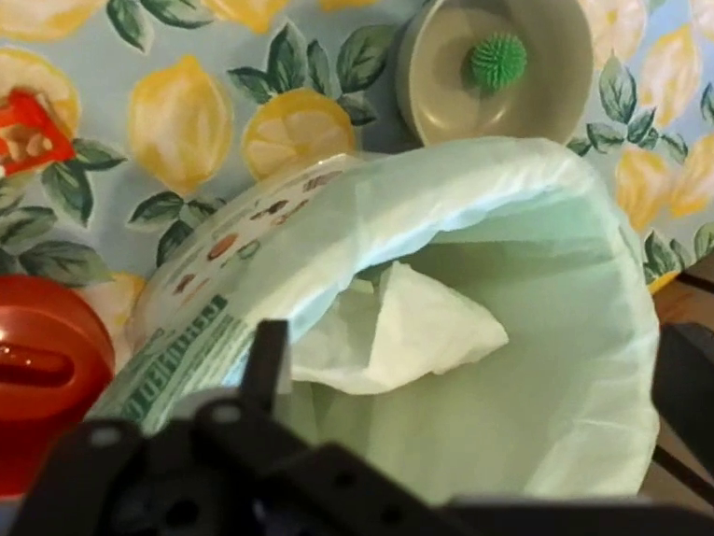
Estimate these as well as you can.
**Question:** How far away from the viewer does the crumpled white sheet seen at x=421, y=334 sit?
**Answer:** 362 mm

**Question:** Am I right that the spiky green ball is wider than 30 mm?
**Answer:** yes

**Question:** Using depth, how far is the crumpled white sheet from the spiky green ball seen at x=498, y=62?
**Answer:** 226 mm

